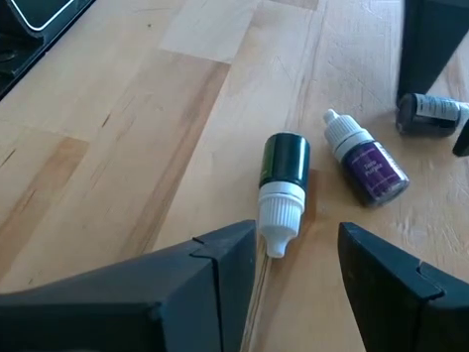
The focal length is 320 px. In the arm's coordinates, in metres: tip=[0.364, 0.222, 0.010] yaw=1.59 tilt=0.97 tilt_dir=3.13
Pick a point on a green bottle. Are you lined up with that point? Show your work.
Green bottle: at (285, 185)
Going straight down, the gripper lands at: (295, 254)
Error right in the image: about -0.006 m
Error up in the image: about 0.020 m
Image right, in the arm's axes = (cos(yaw), sin(yaw)) = (cos(1.59), sin(1.59)) = (-0.019, 1.000)
Image up, in the arm's axes = (-sin(yaw), cos(yaw)) = (-1.000, -0.019)
Move = error right * image right + error up * image up = -0.006 * (-0.019, 1.000) + 0.020 * (-1.000, -0.019) = (-0.020, -0.006) m
New position = tip + move = (0.364, 0.222) + (-0.020, -0.006) = (0.344, 0.216) m
Length of the move = sqrt((-0.020)^2 + (-0.006)^2) = 0.021 m
Lined up (within 0.02 m)? 0.021 >= 0.02, so no
